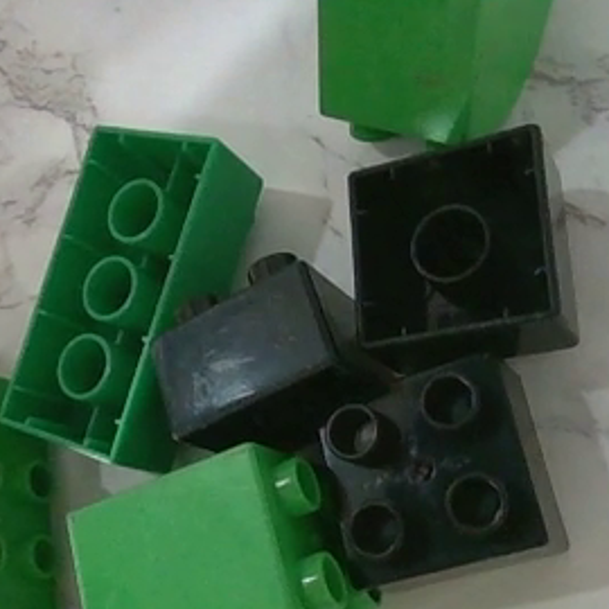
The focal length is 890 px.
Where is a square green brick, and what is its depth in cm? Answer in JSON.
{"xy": [434, 7], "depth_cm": 14.2}
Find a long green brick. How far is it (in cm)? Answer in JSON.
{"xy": [163, 201], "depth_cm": 17.0}
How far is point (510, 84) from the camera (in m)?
0.16
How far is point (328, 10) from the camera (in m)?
0.15
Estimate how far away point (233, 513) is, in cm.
13.9
